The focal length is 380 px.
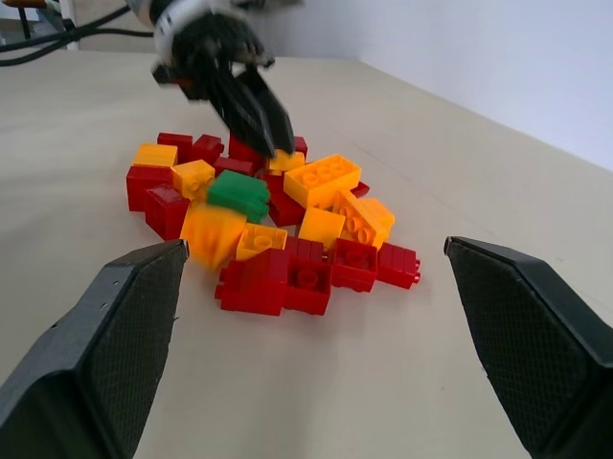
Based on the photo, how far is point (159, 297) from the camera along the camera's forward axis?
0.082 m

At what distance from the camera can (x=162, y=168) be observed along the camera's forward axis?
0.969 feet

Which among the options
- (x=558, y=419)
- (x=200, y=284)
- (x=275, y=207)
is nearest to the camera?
(x=558, y=419)

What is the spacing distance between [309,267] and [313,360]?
6.0 centimetres

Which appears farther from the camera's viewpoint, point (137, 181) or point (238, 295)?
point (137, 181)

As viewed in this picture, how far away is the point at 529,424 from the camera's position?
0.225 feet

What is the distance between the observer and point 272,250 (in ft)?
0.785

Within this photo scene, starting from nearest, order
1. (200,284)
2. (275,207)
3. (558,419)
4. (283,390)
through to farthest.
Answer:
(558,419), (283,390), (200,284), (275,207)

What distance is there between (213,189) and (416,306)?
0.548 feet

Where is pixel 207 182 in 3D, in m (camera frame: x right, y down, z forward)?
(-0.074, -0.036, 0.303)

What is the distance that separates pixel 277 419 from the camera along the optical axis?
0.181 m

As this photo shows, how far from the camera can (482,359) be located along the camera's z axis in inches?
3.33

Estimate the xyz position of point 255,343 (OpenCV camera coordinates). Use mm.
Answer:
(-26, 66, 215)

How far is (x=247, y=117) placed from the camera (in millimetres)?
254

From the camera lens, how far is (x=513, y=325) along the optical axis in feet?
0.238

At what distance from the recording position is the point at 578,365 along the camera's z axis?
58 mm

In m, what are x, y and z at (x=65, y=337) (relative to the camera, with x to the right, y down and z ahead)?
(-0.037, 0.017, 0.059)

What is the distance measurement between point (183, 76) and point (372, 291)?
0.198 meters

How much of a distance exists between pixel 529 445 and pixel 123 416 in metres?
0.073

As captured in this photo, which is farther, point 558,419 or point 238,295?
point 238,295

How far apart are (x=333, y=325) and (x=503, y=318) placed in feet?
0.545

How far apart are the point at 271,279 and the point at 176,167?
13.7 centimetres
